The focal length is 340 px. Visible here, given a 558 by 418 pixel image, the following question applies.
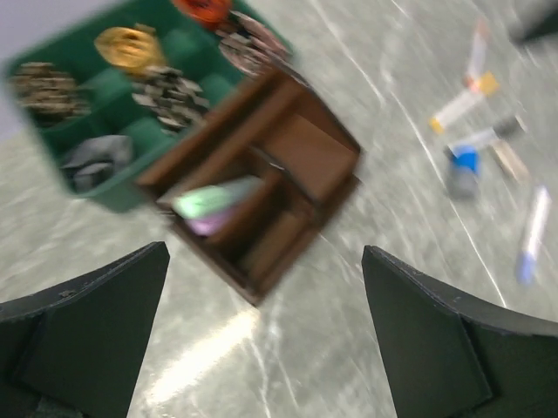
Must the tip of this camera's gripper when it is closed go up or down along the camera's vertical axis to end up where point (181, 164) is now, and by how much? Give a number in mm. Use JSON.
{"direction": "up", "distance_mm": 62}

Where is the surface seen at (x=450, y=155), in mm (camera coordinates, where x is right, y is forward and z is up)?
(227, 445, 73)

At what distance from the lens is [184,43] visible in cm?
51.5

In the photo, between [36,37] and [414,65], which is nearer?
[36,37]

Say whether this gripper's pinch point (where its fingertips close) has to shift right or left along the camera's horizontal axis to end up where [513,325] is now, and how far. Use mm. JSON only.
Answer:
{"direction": "right", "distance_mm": 51}

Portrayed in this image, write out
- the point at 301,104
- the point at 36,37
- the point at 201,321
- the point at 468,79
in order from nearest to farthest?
1. the point at 301,104
2. the point at 201,321
3. the point at 36,37
4. the point at 468,79

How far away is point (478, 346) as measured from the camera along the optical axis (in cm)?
6.3

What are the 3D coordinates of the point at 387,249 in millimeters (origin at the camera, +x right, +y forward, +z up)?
(131, 407, -46)

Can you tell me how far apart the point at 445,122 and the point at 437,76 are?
79 millimetres

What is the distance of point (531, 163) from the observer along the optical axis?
438 millimetres

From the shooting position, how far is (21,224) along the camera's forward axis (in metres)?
0.434

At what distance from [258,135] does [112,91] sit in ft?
0.955

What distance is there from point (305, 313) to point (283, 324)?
0.089 ft

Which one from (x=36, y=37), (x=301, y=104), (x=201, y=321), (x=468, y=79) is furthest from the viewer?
(x=468, y=79)

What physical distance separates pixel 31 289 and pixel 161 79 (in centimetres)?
30.0

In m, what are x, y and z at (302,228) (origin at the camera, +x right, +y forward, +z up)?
(0.026, 0.374, -0.019)

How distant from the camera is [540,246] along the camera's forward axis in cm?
40.1

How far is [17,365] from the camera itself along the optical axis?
2.56 inches

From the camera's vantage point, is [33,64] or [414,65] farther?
[414,65]

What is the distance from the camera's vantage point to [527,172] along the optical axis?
43.3cm

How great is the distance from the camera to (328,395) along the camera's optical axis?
0.356 meters

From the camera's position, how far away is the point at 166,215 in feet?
0.940

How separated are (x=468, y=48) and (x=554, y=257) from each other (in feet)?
1.049

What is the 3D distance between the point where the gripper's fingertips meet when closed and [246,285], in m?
0.171

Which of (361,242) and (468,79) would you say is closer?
(361,242)

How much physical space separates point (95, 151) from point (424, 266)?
1.293 ft

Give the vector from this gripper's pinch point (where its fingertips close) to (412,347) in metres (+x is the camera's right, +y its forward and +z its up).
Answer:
(0.043, -0.056, -0.020)
